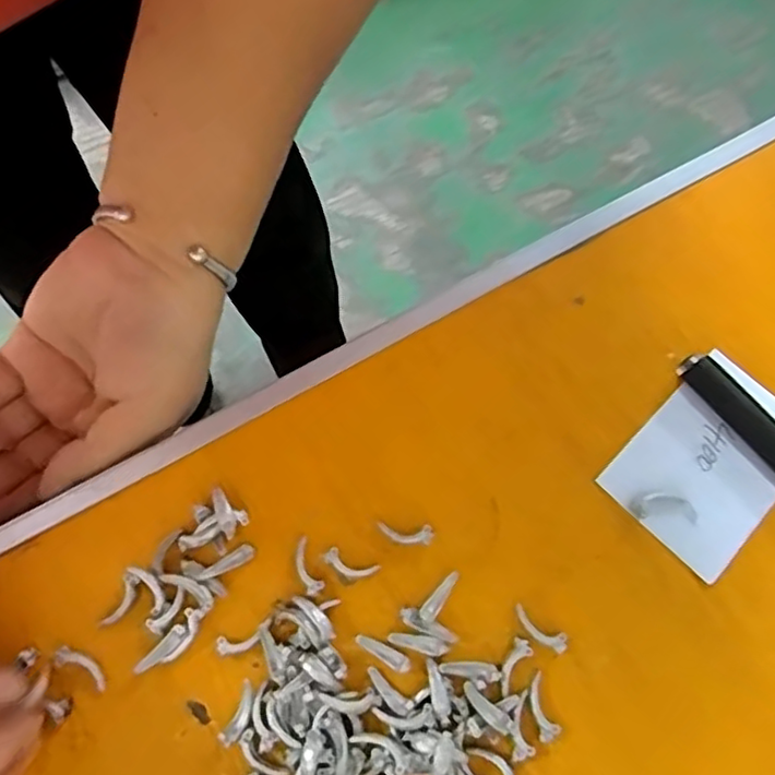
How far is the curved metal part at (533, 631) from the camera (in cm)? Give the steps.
Endpoints: (516, 613), (567, 647)
Physical span ≈ 2.1 cm
Span in pixels = √((567 - 516)² + (647 - 613)²) = 61 px
Focal length ≈ 670 px
Distance = focal length · physical span / span in pixels = 670 · 2.1 / 61 = 23.1 cm
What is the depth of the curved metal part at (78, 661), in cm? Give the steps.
Endpoints: (54, 653), (106, 682)
Physical span ≈ 2.0 cm
Span in pixels = √((106 - 54)² + (682 - 653)²) = 60 px
Distance = focal length · physical span / span in pixels = 670 · 2.0 / 60 = 22.3 cm
